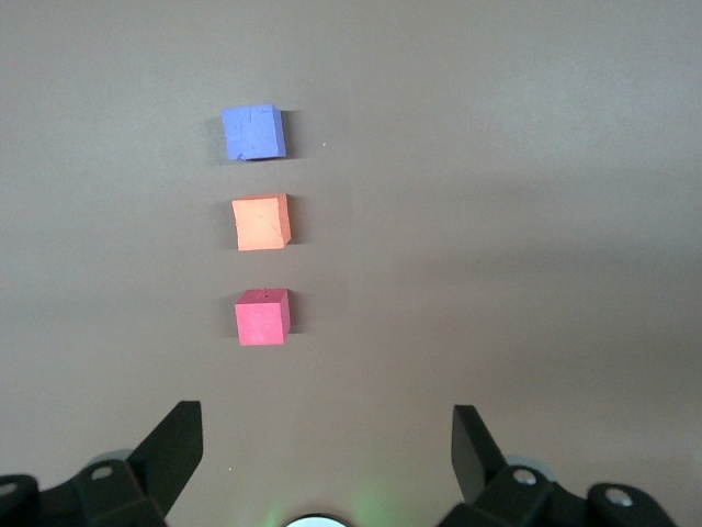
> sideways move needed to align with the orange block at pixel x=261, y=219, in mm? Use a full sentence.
In the left-right direction, the orange block at pixel x=261, y=219 is displaced from the claw by 104 mm to the left.
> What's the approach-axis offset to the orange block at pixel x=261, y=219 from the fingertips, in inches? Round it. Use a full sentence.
Only counting the approach direction, the orange block at pixel x=261, y=219 is forward of the fingertip plane by 14 in.
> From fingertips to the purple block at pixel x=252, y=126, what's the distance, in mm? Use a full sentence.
The purple block at pixel x=252, y=126 lies roughly 421 mm from the fingertips.
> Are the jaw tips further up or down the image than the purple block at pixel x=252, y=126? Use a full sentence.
The jaw tips are further down in the image.
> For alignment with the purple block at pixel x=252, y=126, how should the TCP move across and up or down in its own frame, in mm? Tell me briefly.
Move 110 mm to the left and 199 mm up.
